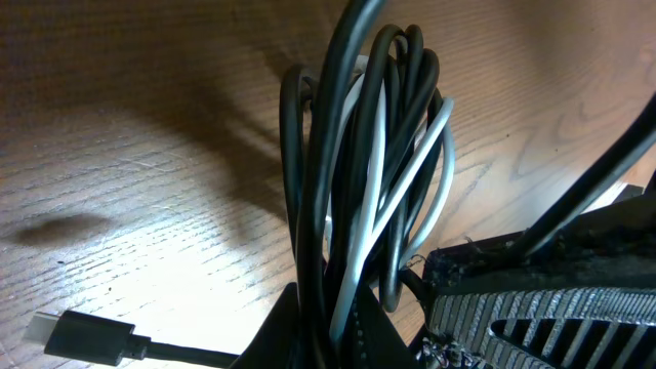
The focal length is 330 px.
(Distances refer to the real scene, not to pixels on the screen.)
point-to-point distance the spot at (269, 196)–the spot at (570, 98)	41.5 centimetres
depth to the spot at (532, 82)	32.8 centimetres
lens-to-spot at (317, 279) distance	7.4 centimetres
the spot at (269, 196) distance from lens	17.2 centimetres
the spot at (626, 215) depth value	8.2 centimetres
